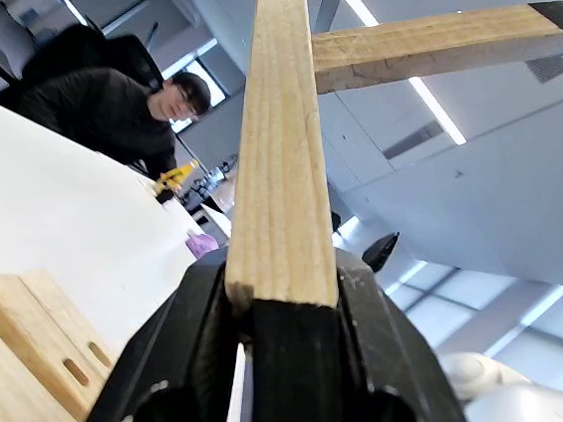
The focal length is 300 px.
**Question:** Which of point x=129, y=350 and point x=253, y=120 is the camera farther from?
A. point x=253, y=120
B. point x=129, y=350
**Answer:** A.

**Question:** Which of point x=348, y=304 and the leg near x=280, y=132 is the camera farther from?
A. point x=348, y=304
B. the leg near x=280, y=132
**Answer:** B.

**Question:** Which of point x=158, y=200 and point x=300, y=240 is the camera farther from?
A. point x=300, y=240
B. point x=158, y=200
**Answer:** B.

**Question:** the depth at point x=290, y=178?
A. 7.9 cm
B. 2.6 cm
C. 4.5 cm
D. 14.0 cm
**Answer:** A.

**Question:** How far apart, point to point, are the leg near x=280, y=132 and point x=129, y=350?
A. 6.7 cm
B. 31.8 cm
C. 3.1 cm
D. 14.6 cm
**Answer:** A.

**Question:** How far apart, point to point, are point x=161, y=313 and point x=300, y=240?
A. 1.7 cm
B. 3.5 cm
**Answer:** B.

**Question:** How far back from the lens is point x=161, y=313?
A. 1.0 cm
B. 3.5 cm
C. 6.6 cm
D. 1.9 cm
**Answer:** C.

